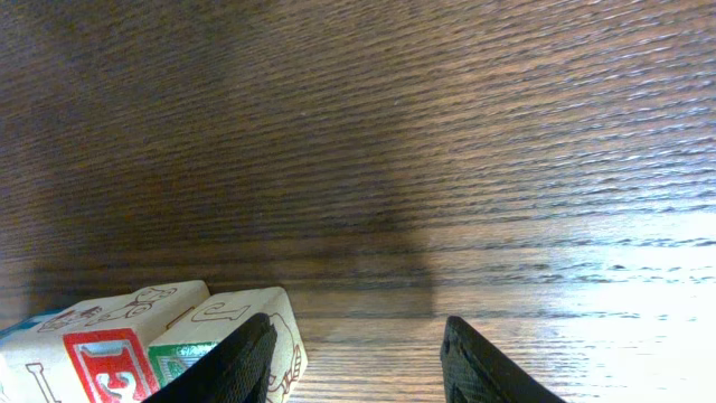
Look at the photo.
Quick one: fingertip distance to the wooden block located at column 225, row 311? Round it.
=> 4 centimeters
